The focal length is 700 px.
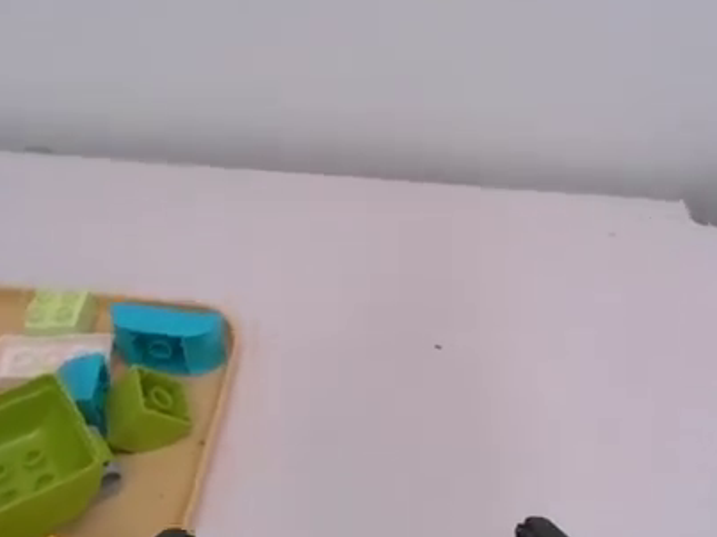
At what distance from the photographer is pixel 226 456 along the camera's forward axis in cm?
35.4

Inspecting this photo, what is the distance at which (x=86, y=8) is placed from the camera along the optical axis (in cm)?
51.5

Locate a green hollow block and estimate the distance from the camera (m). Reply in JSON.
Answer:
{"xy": [15, 464], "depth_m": 0.320}

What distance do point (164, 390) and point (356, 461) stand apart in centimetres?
11.0

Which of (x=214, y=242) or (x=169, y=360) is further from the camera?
(x=214, y=242)

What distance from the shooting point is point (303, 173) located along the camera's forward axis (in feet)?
1.926

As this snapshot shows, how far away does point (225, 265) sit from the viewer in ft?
1.531

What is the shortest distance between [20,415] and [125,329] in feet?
0.241

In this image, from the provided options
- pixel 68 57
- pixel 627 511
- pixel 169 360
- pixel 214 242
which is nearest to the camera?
pixel 627 511

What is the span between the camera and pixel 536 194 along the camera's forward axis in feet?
1.796

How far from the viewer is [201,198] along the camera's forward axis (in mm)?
524

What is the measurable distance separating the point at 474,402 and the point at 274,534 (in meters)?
0.133

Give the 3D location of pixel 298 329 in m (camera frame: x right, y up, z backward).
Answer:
(-0.037, -0.038, -0.425)

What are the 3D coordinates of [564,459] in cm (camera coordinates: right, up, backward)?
(10.9, -10.1, -36.1)

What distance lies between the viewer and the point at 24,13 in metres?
0.521

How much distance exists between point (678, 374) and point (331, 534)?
0.229 meters

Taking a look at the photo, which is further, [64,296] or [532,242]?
[532,242]

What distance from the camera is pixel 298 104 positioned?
550mm
